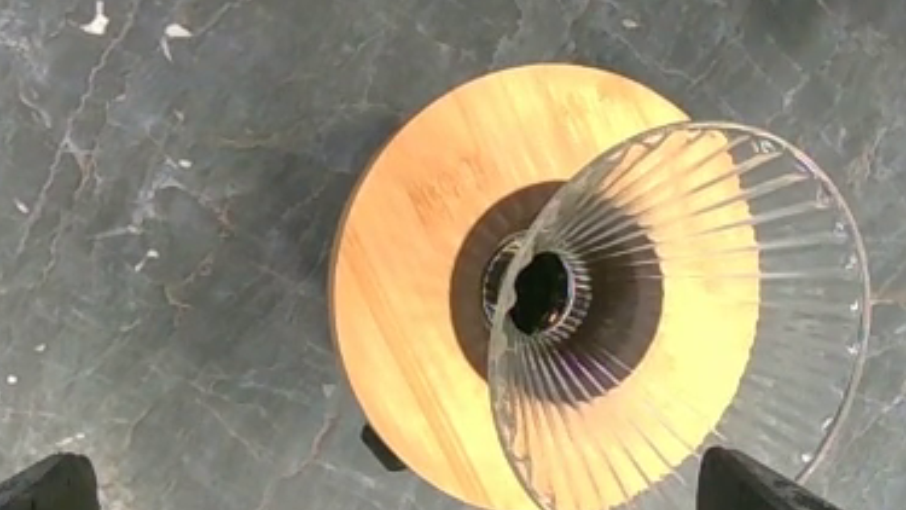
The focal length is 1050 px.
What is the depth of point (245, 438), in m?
0.36
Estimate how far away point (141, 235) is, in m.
0.34
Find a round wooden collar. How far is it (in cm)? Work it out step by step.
Pixel: (455, 184)
Opposite edges: (404, 463), (554, 63)
Apparent size = √((554 − 404)² + (463 − 63)²) = 427 px
True size ≈ 11.0 cm
Depth = focal length × true size ÷ apparent size = 1050 × 11.0 ÷ 427 = 27.0 cm
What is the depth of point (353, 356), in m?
0.27
